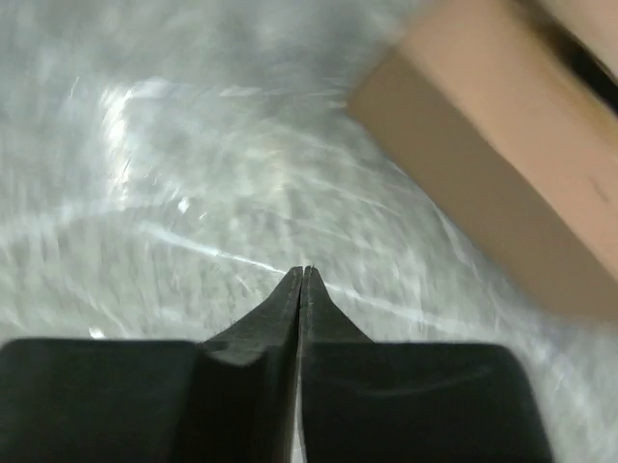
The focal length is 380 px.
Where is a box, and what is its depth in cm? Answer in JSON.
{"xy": [475, 105], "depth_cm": 21.2}
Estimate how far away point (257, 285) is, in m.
0.285
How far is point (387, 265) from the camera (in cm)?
30.6
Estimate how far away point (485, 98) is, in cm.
21.3
